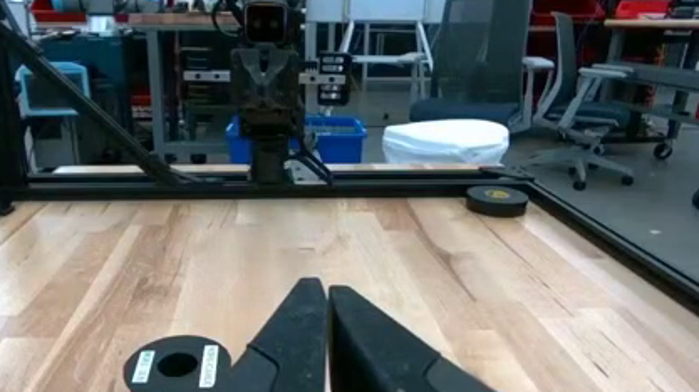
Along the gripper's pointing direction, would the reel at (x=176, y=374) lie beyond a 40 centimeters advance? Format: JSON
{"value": false}
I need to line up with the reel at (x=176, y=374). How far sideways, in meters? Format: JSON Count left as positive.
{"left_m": 0.075}
